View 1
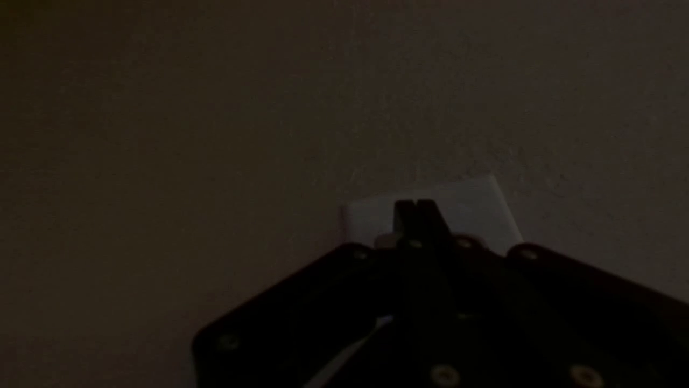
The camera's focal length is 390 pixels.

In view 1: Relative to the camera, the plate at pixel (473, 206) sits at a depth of 19 centimetres.
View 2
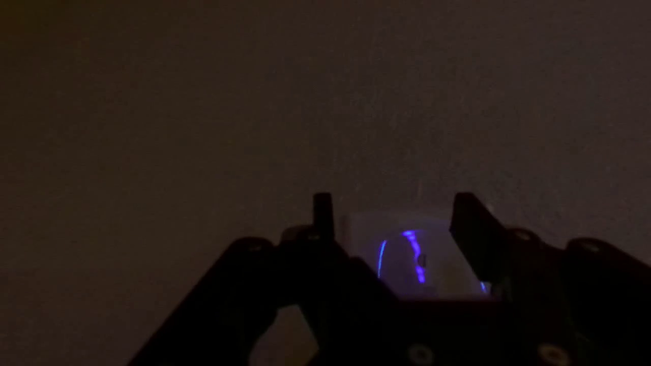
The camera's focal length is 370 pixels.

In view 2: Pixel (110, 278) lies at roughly 22 centimetres from the camera.
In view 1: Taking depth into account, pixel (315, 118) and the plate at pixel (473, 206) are 11 centimetres apart.
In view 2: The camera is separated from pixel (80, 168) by 27 centimetres.
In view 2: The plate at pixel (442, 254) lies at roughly 20 centimetres from the camera.
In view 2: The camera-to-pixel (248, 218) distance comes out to 22 centimetres.
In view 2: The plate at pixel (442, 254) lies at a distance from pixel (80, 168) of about 25 centimetres.
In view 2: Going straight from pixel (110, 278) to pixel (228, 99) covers 14 centimetres.
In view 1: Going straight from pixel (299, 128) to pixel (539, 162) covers 14 centimetres.
